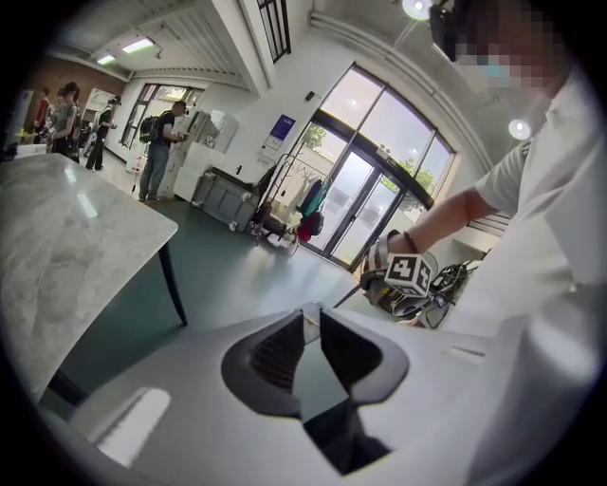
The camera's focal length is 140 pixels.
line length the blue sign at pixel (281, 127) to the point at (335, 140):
1.09 m
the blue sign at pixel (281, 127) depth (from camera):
2.12 m
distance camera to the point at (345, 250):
3.18 m
